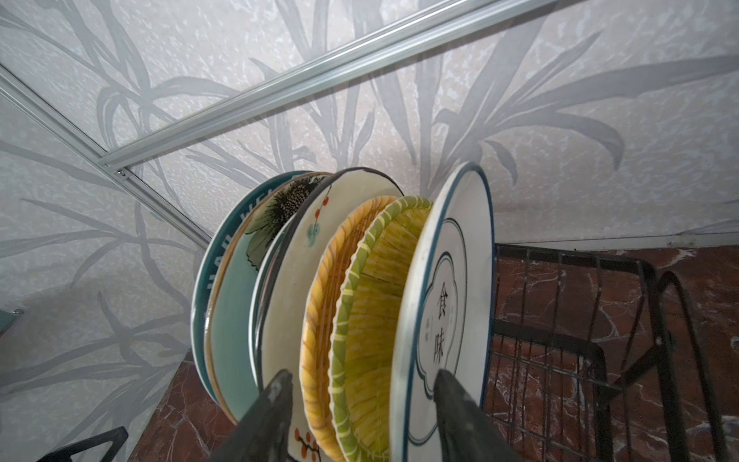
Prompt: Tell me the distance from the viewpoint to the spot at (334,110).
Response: 40.6cm.

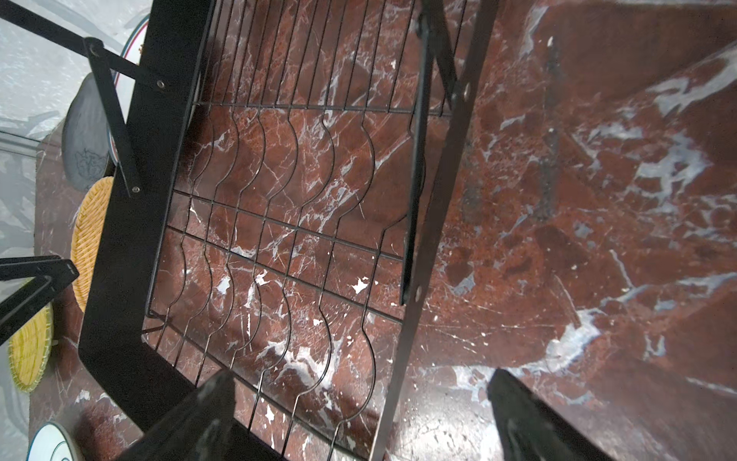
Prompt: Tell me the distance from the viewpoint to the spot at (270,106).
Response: 25.7cm.

